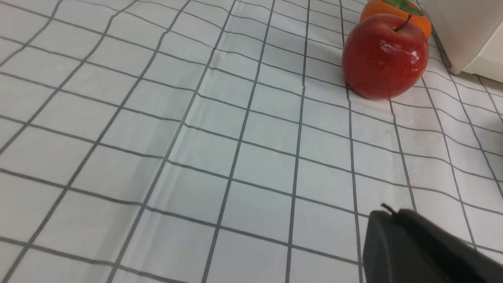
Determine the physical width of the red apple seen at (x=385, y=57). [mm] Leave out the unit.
77

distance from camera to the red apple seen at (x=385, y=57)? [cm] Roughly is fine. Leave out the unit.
32

